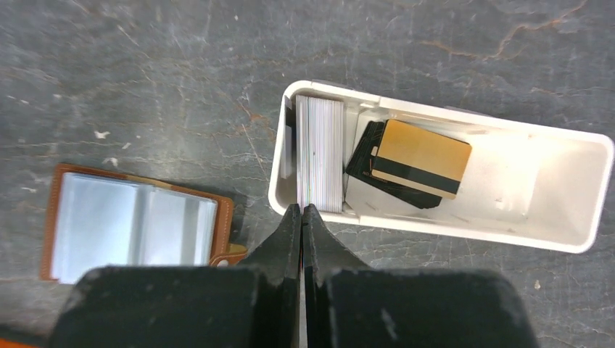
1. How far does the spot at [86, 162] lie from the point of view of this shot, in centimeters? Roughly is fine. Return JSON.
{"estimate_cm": 27}
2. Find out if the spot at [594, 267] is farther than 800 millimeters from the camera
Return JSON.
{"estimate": false}
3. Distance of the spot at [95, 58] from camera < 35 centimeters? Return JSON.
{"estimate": true}
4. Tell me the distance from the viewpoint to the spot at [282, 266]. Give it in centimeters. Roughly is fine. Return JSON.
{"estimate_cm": 8}
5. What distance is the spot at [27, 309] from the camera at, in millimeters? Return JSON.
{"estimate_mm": 277}
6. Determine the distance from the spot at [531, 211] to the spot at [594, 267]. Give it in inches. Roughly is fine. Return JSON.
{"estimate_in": 4}
